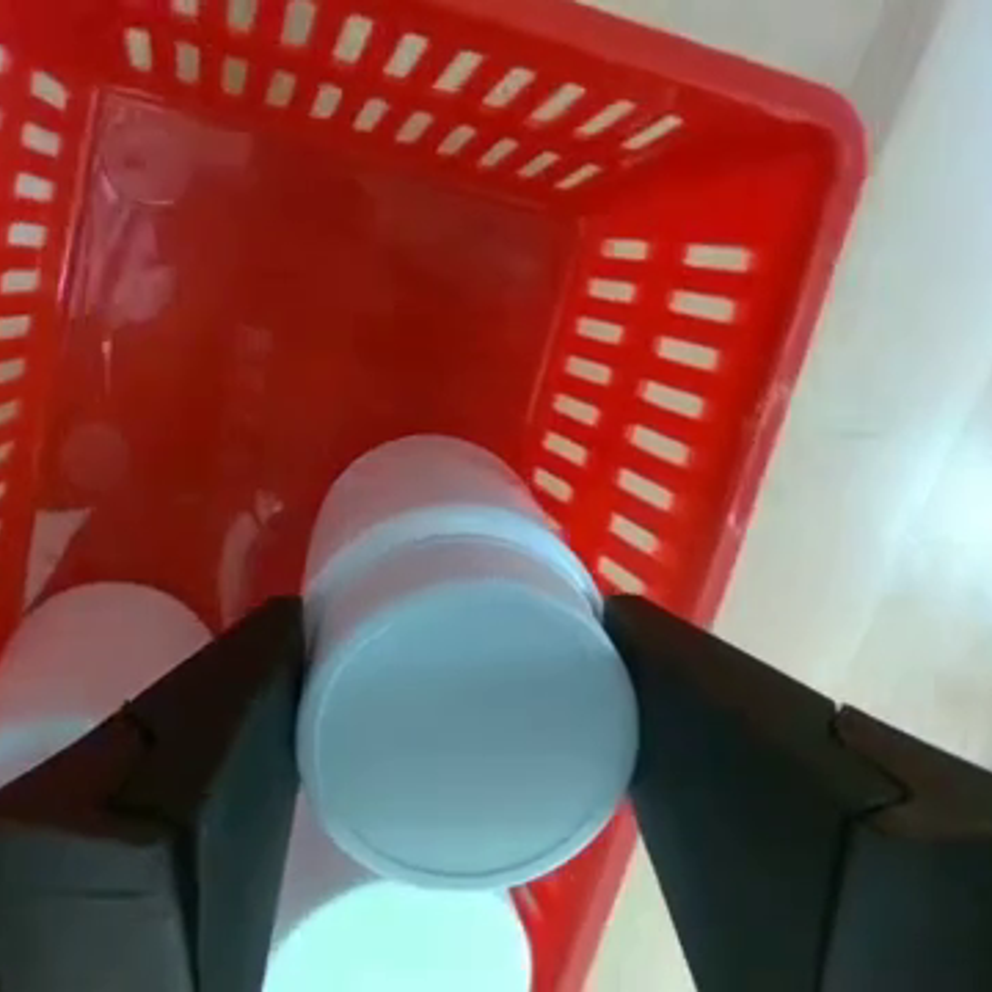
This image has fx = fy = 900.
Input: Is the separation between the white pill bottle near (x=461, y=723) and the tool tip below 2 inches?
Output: yes
